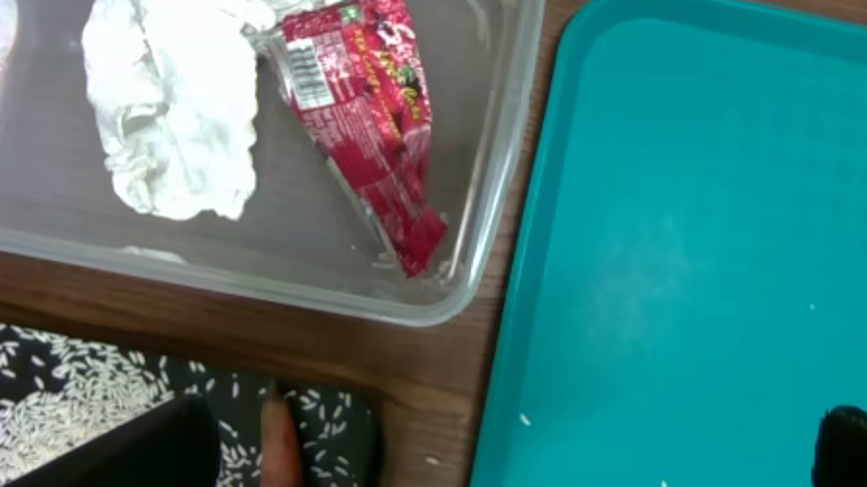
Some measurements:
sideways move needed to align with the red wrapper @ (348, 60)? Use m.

left by 0.080 meters

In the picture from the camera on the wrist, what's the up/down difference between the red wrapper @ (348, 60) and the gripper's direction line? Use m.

up by 0.004 meters

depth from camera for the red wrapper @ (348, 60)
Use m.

0.295 meters

